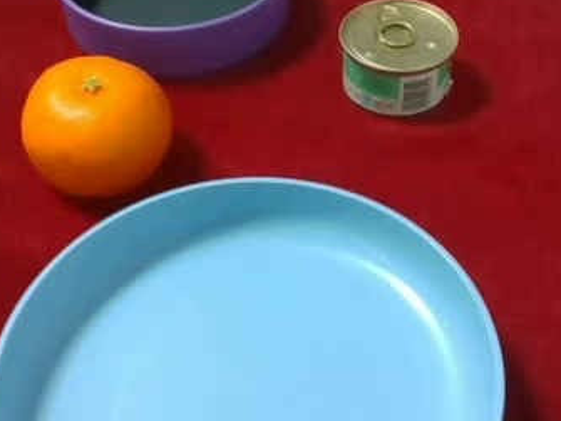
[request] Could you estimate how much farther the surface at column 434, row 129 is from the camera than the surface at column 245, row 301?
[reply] approximately 79 mm
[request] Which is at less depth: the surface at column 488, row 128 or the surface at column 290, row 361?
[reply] the surface at column 290, row 361
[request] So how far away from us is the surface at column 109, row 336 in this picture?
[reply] approximately 429 mm
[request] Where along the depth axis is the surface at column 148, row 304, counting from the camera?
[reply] approximately 438 mm
